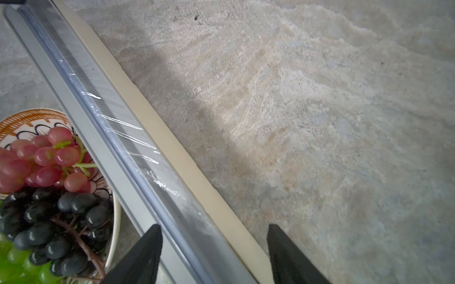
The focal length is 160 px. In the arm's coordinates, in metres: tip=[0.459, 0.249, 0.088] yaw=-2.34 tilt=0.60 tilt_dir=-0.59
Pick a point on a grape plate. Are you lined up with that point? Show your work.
Grape plate: at (31, 116)
Spot straight below the gripper: (226, 204)
Offset right in the image: about -0.214 m
Offset up in the image: about 0.084 m
Image right, in the arm's axes = (cos(yaw), sin(yaw)) = (cos(-2.34), sin(-2.34)) = (-0.696, -0.718)
Image up, in the arm's axes = (-sin(yaw), cos(yaw)) = (0.718, -0.696)
Move = offset right * image right + offset up * image up = -0.214 * (-0.696, -0.718) + 0.084 * (0.718, -0.696) = (0.209, 0.095) m
Target = tip + move = (0.459, 0.249) + (0.209, 0.095) = (0.668, 0.344) m
Length of the move = sqrt(0.209^2 + 0.095^2) = 0.230 m
Lined up (within 0.02 m)? 0.230 >= 0.02, so no
